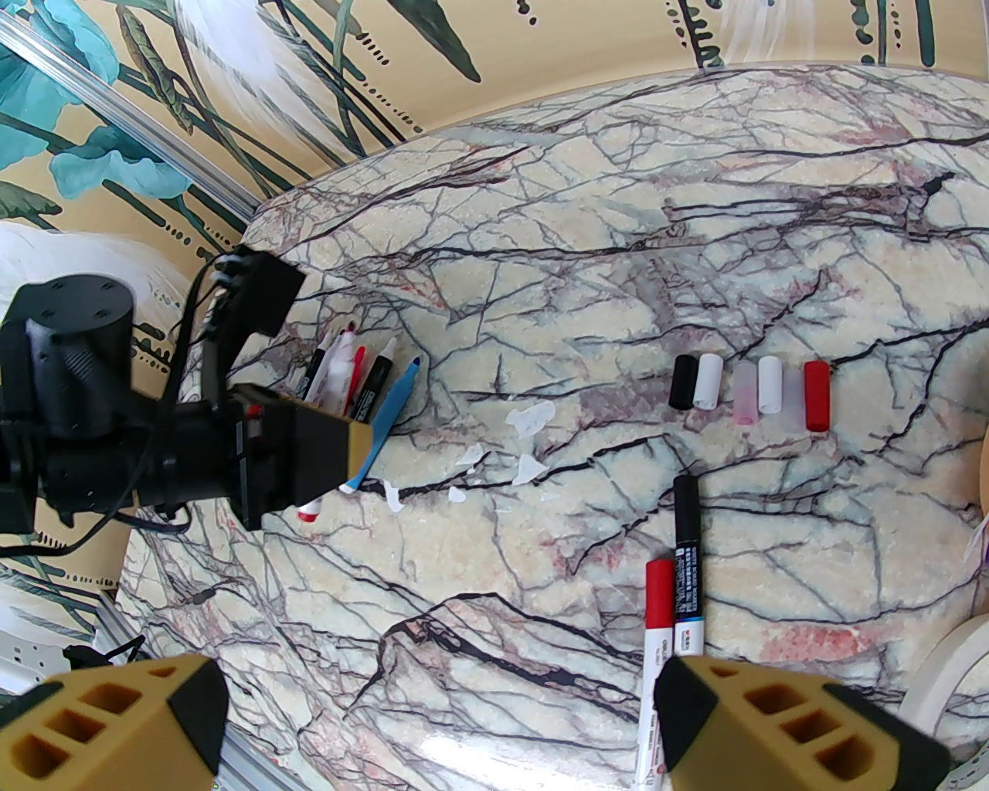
The gripper lines up with the black-capped pen at (684, 532) by moving to the right.
On the horizontal axis of the image, the red-capped pen at (659, 600) is positioned relative to the gripper on the right.
For the white cap at (708, 379) to line up with the gripper, a person would need to move it in this view to the left.
